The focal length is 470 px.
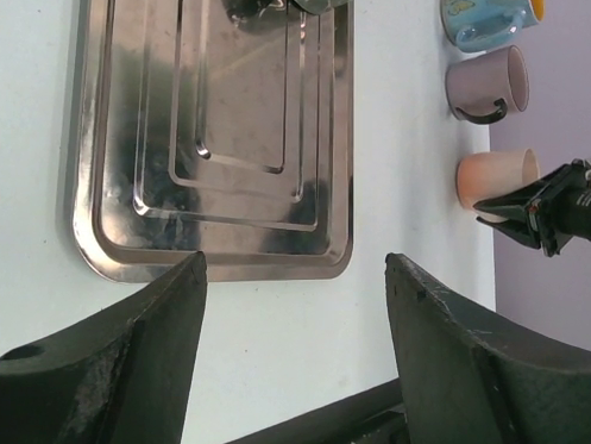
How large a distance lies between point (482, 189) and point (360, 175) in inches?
8.87

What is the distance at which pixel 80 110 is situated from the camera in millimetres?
254

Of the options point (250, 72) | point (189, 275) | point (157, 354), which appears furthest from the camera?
point (250, 72)

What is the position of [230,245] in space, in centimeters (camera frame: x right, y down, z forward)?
(-4.7, 1.7, 33.6)

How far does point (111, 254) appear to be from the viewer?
0.264 meters

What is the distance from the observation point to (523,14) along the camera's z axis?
57.2 cm

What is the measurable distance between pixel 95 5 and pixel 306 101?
0.630 ft

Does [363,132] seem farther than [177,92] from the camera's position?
Yes

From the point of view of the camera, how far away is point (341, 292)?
435 mm

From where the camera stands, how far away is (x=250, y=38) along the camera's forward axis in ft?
1.181

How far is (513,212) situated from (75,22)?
488 millimetres

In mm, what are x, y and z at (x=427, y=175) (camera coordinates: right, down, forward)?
(164, -58, 575)

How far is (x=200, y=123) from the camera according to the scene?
32.1cm

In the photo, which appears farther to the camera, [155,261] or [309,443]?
[309,443]

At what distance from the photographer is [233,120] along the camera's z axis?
34.4 centimetres

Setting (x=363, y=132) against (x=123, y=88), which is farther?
(x=363, y=132)

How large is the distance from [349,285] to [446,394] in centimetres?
35.6

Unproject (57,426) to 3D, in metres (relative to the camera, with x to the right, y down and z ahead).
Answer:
(-0.031, 0.027, 0.062)

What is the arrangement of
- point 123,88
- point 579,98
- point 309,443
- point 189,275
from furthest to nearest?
point 579,98 → point 309,443 → point 123,88 → point 189,275

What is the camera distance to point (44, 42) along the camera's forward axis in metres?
0.247

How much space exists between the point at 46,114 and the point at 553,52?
79.5 cm

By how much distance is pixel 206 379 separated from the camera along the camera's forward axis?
12.52 inches

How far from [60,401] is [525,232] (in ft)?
1.879
